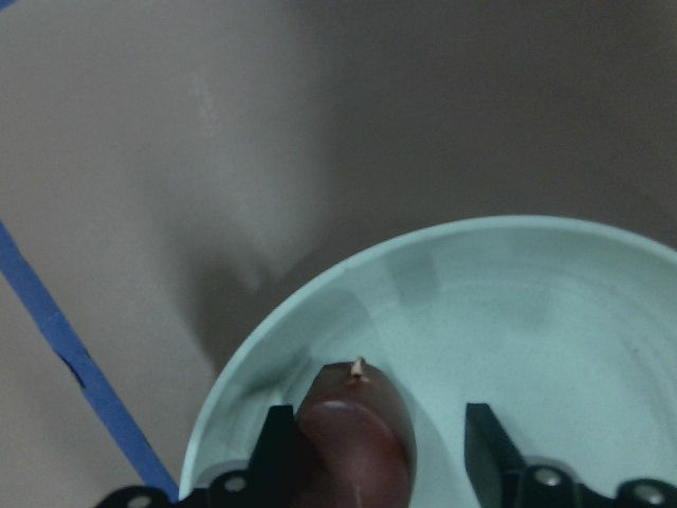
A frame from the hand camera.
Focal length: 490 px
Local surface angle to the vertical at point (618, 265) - 41°
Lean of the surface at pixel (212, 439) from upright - 39°
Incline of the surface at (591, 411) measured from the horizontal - 3°
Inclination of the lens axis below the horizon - 78°
